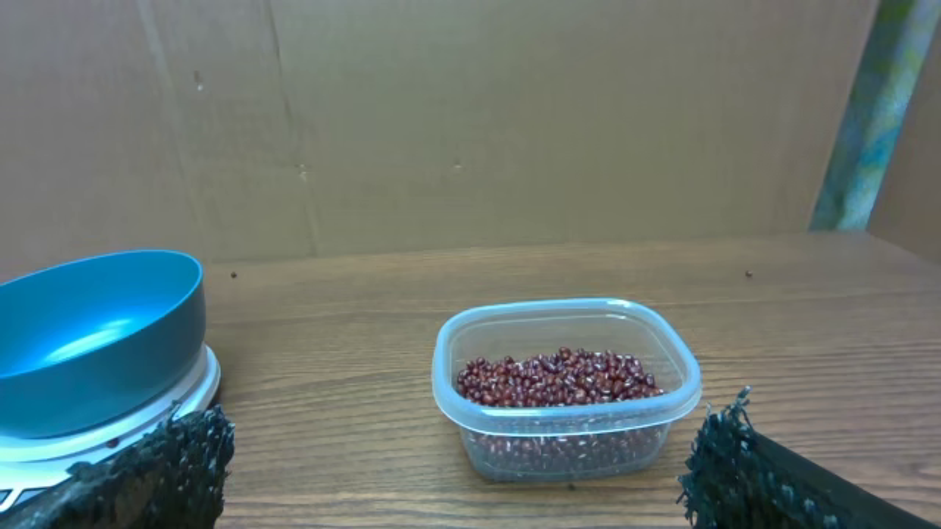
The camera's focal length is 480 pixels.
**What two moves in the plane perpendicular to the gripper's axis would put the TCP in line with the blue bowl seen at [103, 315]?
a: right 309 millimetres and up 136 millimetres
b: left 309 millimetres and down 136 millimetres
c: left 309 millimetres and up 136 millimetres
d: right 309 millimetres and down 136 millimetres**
b

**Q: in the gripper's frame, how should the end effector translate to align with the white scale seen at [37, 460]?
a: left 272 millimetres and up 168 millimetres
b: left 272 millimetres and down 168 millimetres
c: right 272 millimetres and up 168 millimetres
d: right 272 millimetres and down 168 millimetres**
b

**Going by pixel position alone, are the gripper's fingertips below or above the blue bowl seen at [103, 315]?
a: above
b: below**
b

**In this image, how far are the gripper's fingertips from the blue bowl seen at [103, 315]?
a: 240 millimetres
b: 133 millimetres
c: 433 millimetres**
c

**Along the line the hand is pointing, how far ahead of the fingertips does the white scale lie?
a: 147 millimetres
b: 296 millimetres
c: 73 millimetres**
a

